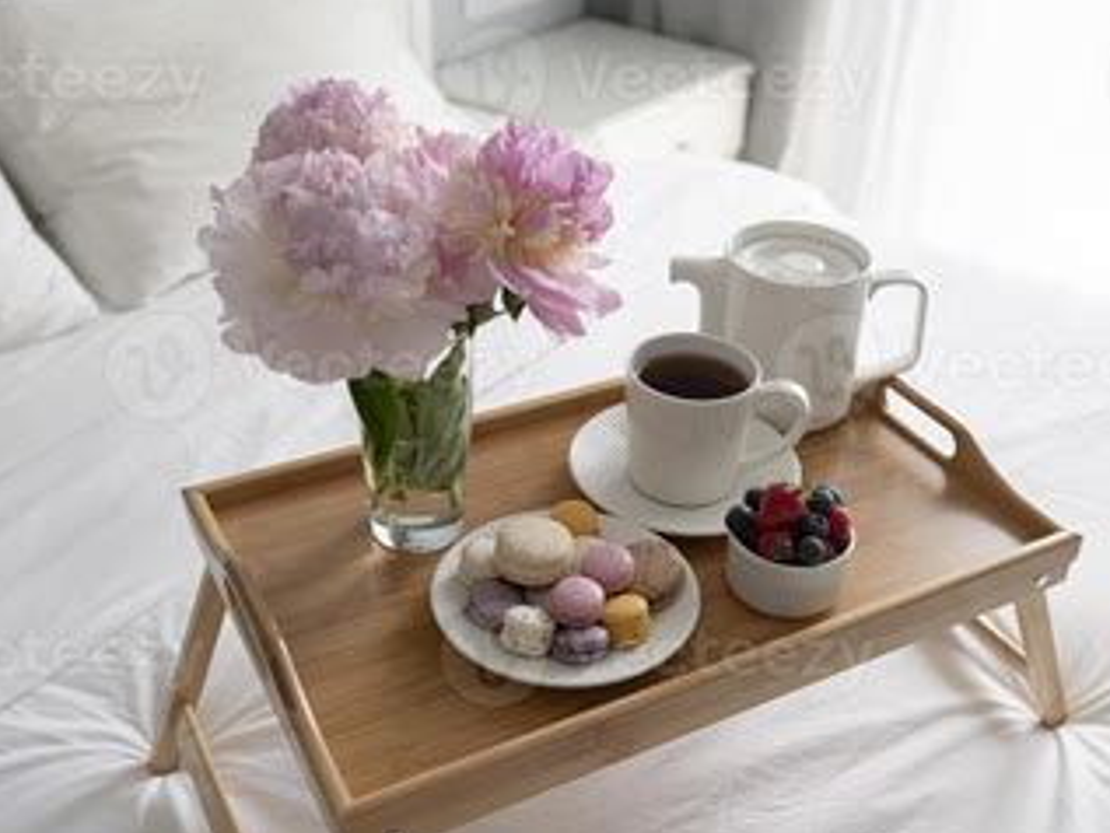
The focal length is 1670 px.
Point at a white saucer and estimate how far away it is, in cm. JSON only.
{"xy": [555, 670], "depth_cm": 101.1}
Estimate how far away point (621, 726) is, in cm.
99.8
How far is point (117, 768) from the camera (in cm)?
117.5
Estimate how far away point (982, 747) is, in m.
1.18
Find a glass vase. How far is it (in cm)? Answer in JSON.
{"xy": [418, 449], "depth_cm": 108.3}
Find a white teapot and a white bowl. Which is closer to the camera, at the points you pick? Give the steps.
White teapot: pixel (800, 306), depth ≈ 118.7 cm
White bowl: pixel (786, 582), depth ≈ 105.4 cm
Depths: 105.4 < 118.7
Closer to the camera: white bowl
